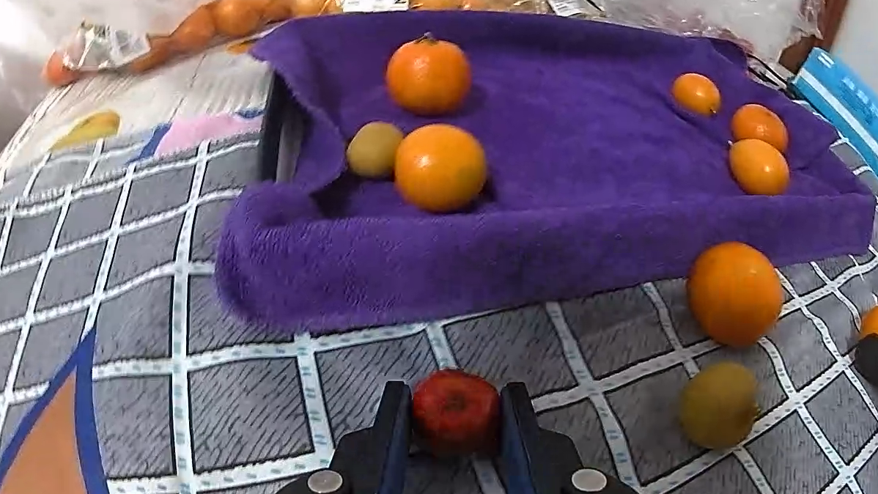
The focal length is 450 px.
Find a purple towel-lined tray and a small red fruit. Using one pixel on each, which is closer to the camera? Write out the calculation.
Purple towel-lined tray: pixel (535, 249), depth ≈ 13.3 cm
Small red fruit: pixel (456, 418), depth ≈ 10.7 cm
Compare the depths: 10.7 < 13.3
Closer to the camera: small red fruit
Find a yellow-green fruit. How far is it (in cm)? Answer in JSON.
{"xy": [718, 404], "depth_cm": 11.1}
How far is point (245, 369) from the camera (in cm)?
12.5
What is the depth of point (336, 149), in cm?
17.3
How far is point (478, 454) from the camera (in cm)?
11.5
